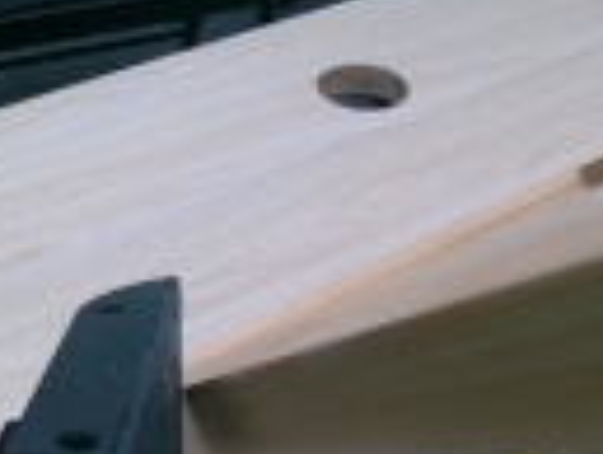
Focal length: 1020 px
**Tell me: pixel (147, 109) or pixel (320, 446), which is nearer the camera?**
pixel (320, 446)

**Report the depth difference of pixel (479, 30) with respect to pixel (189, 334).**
0.227m

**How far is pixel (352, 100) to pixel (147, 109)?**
0.110m

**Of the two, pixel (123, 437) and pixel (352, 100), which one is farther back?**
pixel (352, 100)

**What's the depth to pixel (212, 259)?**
0.436m

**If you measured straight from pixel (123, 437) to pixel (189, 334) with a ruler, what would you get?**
0.320m

